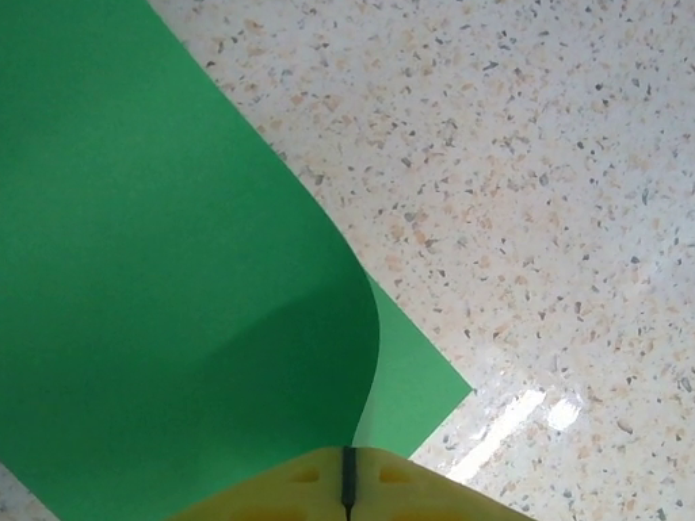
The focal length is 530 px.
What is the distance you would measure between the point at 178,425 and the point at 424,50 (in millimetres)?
126

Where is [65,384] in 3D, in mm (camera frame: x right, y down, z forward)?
(-69, 30, 126)

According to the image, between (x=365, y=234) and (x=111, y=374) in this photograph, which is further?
(x=365, y=234)

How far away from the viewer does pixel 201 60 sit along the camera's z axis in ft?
0.472

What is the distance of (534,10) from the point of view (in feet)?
0.556

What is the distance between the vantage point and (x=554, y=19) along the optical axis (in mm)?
171

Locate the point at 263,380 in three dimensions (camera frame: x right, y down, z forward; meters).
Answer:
(-0.022, 0.032, 0.136)

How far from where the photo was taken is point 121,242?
13.2cm

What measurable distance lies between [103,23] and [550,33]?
0.132m

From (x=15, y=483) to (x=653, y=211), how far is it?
0.198 metres

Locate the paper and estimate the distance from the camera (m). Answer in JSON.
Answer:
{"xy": [113, 259], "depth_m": 0.131}

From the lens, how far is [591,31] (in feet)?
0.569

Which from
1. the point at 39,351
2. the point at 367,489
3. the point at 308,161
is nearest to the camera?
the point at 367,489

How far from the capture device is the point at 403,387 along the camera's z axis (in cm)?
14.6

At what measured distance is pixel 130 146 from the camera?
0.443 ft

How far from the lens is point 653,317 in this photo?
167 millimetres

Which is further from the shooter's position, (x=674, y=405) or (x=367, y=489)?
(x=674, y=405)

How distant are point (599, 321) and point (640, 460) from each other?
45 mm
